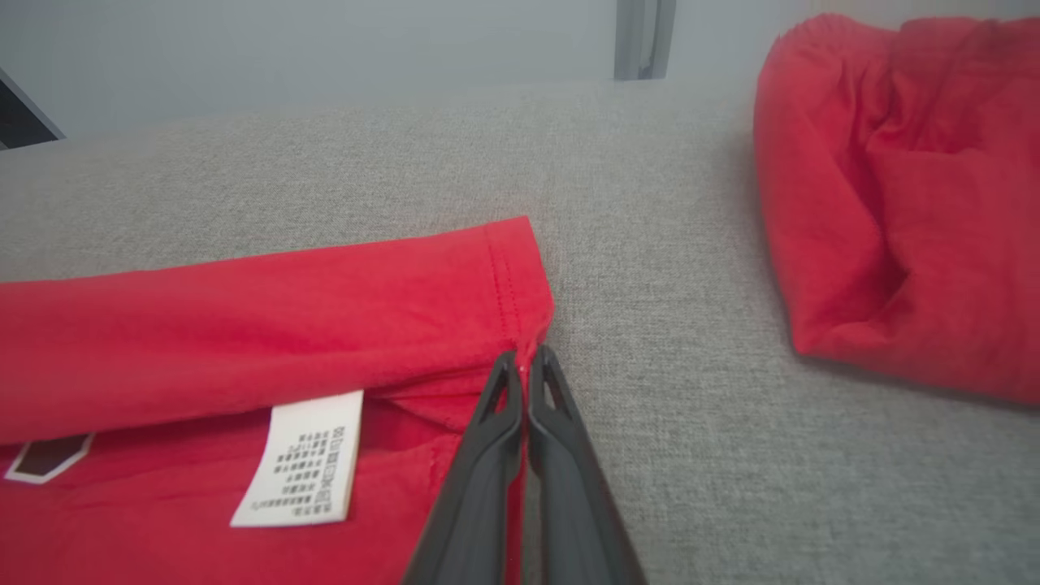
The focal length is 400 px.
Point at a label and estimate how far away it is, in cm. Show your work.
Position in the image: (300, 458)
Edges: (288, 525), (308, 399)
Apparent size = sqrt((308 - 288)**2 + (525 - 399)**2) = 128 px
Actual size ~ 3.3 cm
Distance = focal length * actual size / apparent size = 400 * 3.3 / 128 = 10.3 cm
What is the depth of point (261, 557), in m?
0.092
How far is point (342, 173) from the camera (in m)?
0.221
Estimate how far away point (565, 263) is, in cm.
15.6
